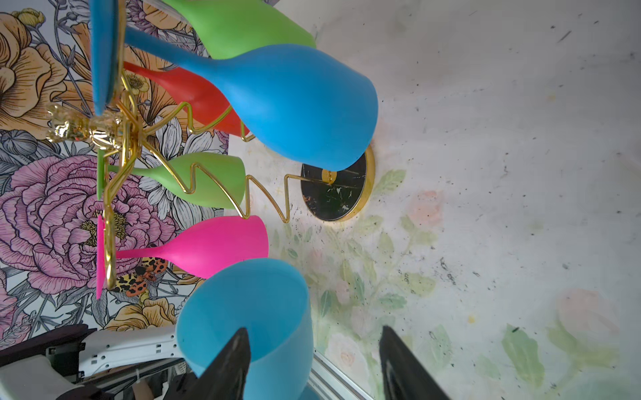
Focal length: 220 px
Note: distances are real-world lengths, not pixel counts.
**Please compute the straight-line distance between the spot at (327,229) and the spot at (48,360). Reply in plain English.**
About 0.489 m apart.

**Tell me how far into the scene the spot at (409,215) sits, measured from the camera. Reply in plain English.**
It's roughly 0.307 m from the lens.

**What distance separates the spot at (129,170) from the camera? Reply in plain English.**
It's 0.188 m away.

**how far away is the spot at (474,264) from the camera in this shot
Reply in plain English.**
0.254 m or so.

